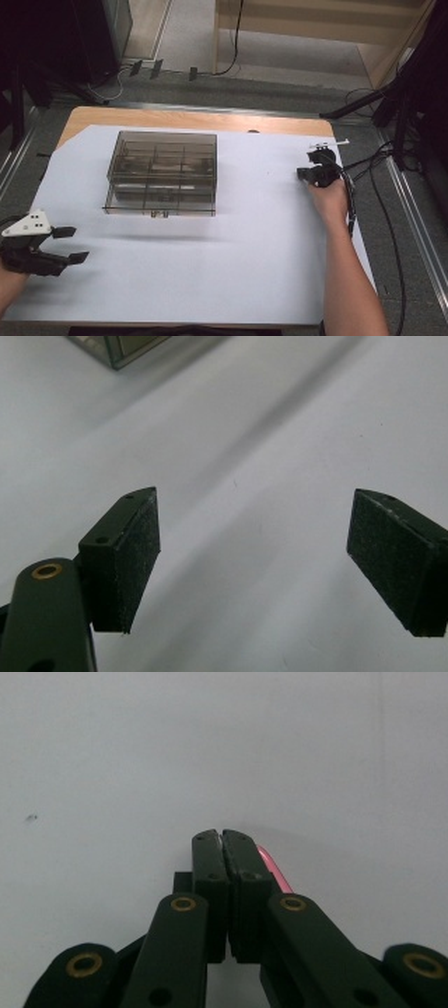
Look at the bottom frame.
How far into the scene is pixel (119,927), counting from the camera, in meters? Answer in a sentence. Pixel (119,927) sits 0.107 m from the camera.
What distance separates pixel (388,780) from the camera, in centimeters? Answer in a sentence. From where the picture was taken, pixel (388,780) is about 12.6 cm away.
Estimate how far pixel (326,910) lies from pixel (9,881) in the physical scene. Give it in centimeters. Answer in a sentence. The direct distance between pixel (9,881) and pixel (326,910) works out to 12.1 cm.
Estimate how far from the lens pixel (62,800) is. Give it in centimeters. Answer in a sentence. Pixel (62,800) lies at roughly 12.5 cm from the camera.
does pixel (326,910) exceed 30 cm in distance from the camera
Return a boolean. false
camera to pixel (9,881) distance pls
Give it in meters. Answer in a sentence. From the viewpoint of this photo, pixel (9,881) is 0.113 m away.
